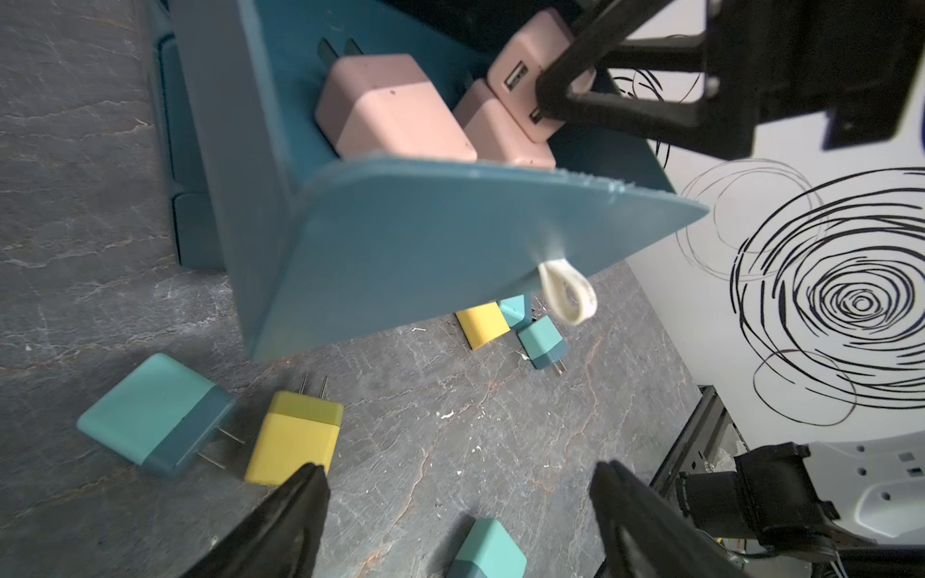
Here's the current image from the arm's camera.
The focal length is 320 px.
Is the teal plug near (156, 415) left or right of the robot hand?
left
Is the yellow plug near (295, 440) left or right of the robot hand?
left
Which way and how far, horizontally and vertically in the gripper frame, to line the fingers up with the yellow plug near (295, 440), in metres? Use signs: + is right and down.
-0.092, 0.063
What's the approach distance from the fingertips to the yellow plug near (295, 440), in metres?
0.065
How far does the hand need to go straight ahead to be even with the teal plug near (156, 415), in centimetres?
5.0
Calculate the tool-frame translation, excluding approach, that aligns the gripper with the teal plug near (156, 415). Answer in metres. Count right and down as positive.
-0.144, 0.030
